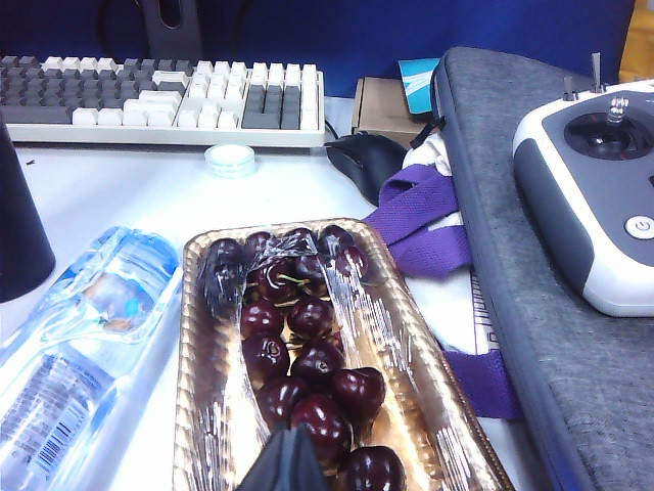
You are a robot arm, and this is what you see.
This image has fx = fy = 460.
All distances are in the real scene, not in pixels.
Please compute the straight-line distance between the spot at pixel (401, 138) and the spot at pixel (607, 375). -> 338 mm
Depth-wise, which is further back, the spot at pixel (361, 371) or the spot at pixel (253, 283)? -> the spot at pixel (253, 283)
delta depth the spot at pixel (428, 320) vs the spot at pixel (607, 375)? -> 82 mm
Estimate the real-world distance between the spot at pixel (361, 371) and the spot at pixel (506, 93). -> 258 mm
